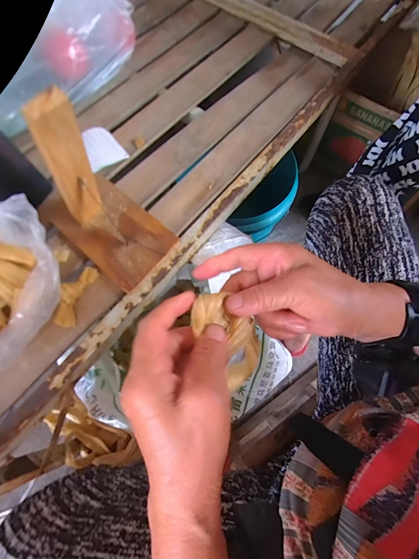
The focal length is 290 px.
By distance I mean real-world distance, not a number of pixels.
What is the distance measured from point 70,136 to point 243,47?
496 mm

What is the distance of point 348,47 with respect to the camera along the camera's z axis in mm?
596

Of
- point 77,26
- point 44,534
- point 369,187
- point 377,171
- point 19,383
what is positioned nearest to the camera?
point 44,534

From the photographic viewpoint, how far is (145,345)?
185 mm

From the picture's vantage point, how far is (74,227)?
39.9cm

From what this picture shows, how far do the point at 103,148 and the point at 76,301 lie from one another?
25.1cm

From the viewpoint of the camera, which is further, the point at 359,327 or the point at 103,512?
the point at 103,512

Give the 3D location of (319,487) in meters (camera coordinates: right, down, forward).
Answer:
(0.108, 0.205, 0.287)

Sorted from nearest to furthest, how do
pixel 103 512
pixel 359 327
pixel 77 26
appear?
pixel 359 327, pixel 103 512, pixel 77 26

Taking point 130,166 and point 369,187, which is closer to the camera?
point 369,187

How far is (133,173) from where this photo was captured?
1.497 ft

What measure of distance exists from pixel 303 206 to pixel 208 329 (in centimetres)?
74.4

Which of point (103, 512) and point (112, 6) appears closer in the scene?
point (103, 512)

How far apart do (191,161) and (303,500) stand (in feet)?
1.524

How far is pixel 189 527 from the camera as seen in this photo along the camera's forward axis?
0.158m

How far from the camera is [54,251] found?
39.8 centimetres

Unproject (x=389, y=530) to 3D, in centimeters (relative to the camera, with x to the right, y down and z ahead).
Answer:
(12.4, 17.2, 20.0)

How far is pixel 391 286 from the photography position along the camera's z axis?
24.7cm

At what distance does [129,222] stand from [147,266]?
0.073 m

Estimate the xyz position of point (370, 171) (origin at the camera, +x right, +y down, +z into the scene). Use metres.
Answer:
(0.367, -0.246, 0.668)

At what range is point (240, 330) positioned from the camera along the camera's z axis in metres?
0.227

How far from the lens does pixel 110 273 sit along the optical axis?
382 mm

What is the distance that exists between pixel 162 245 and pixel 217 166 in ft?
0.556
